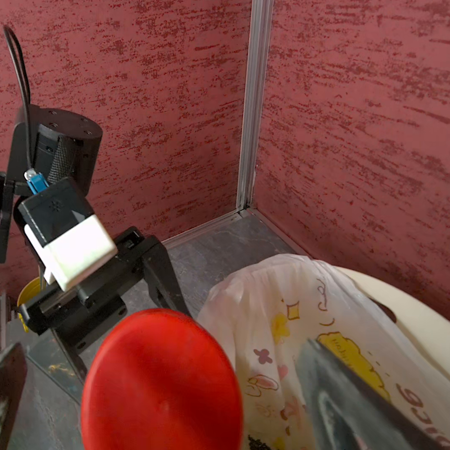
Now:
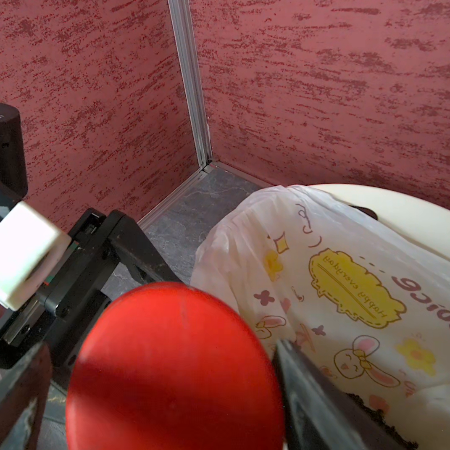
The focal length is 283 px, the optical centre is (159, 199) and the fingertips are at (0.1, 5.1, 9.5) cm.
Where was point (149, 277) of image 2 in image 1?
[165, 301]
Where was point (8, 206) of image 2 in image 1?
[84, 215]
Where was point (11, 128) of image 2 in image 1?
[93, 144]
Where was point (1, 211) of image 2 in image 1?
[79, 217]
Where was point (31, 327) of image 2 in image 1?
[61, 306]
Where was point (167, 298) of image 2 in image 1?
[177, 326]
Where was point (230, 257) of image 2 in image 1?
[240, 307]
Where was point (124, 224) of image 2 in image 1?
[157, 250]
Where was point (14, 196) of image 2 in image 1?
[90, 208]
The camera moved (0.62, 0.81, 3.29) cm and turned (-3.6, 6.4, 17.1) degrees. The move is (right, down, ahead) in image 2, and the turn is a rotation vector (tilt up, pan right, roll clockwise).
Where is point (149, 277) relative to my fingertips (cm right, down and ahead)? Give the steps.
Same point in image 1: (165, 301)
Lens distortion: small, but non-square pixels can throw off triangulation
Depth by eye: about 19.4 cm
Right of the camera: about -0.6 cm
Down from the camera: about 4.9 cm
Offset = (right, down, depth) - fingertips = (-0.6, 4.9, 19.4) - (0.1, 5.1, 9.5) = (-0.7, -0.2, 9.9) cm
Would the fingertips close on that exact spot? no
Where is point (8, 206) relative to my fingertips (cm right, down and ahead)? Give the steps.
Same point in image 1: (84, 215)
Lens distortion: small
Without the rotation = (84, 215) rotated by (3.6, -6.4, -17.1) degrees = (56, 224)
Shift in x = 56 - 8 = 48 px
Pixels from centre = 56 - 159 = -103 px
Depth = (focal length * move right - pixels from centre * move ahead) / shift = (283 * 0.62 - (-103) * 3.29) / 48 = (175.46 - (-338.87)) / 48 = 514.33 / 48 = 10.7 cm
Right of the camera = (x - centre x) * depth / focal length = (8 - 159) * 10.7 / 283 = -5.7 cm
Down from the camera = (y - centre y) * depth / focal length = (206 - 199) * 10.7 / 283 = 0.3 cm
Offset = (right, down, depth) - fingertips = (-5.7, 0.3, 10.7) - (0.1, 5.1, 9.5) = (-5.8, -4.8, 1.2) cm
Would the fingertips close on that exact spot? no
